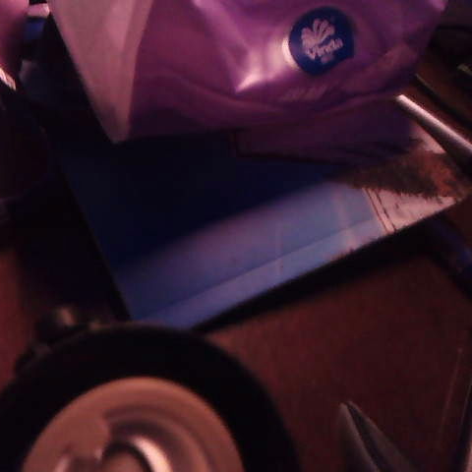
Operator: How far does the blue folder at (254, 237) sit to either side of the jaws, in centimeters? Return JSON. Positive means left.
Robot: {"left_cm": -2.3}
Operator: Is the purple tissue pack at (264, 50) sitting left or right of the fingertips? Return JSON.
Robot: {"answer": "right"}
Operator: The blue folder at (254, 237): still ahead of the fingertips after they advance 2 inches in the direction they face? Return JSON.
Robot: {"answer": true}
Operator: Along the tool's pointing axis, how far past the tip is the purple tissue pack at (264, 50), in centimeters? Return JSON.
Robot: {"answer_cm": 8.5}
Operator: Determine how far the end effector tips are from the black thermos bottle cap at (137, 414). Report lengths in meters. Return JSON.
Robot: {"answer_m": 0.014}
